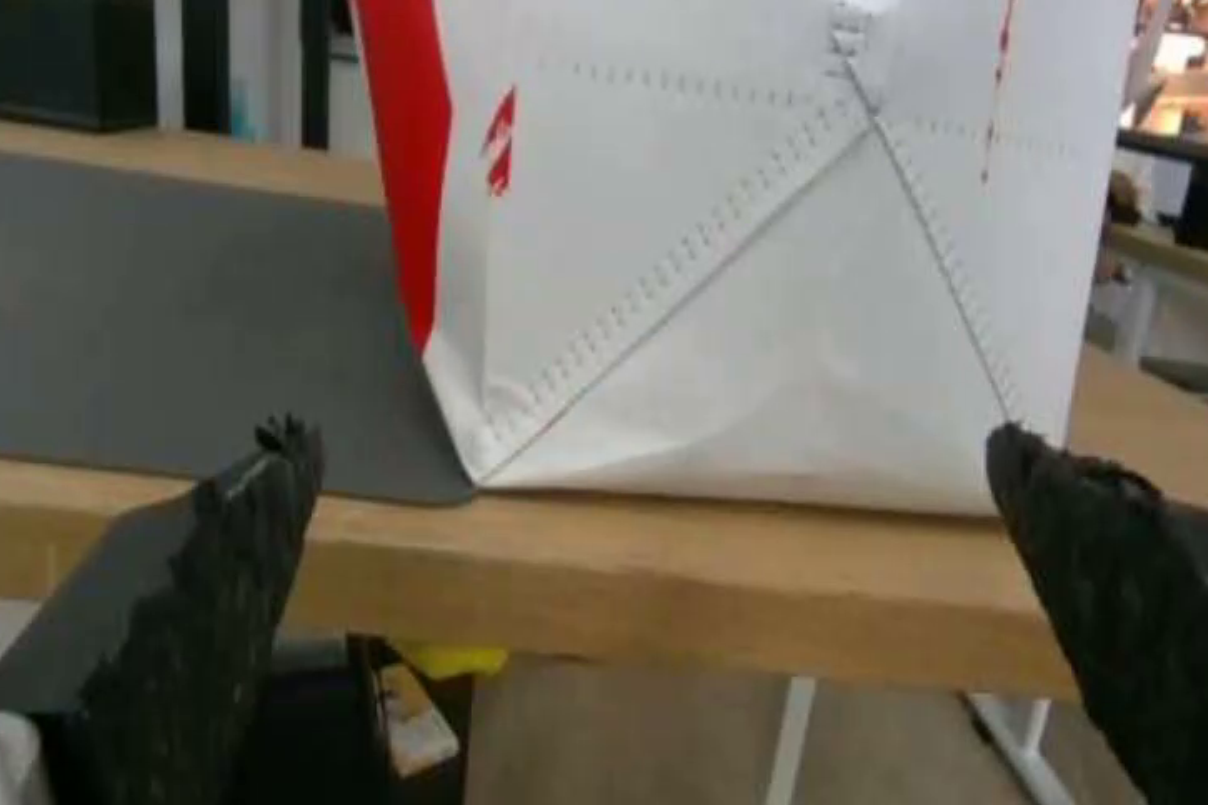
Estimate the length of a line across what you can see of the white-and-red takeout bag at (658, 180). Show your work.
Physical span ≈ 22.4 cm
Endpoints: (385, 180), (1105, 180)
Apparent span = 1105 - 385 = 720 px
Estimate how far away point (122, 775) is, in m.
0.075
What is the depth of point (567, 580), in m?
0.218
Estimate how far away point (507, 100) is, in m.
0.225
